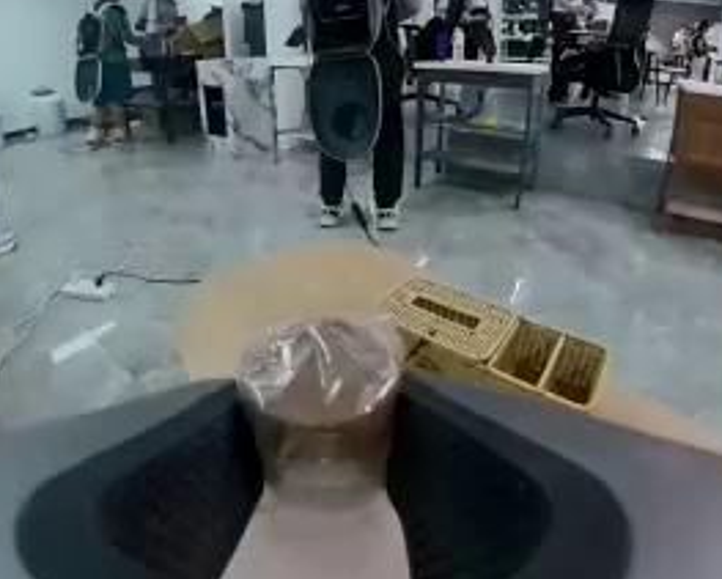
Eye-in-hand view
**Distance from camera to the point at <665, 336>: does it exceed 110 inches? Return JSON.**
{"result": false}

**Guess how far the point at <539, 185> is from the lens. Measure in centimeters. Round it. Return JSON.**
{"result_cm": 266}

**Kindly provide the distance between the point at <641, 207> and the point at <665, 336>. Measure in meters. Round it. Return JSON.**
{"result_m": 1.33}

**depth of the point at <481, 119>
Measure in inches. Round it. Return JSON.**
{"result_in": 102}

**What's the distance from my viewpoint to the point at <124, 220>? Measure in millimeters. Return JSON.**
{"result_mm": 2183}

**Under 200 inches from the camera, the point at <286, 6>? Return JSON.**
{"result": true}

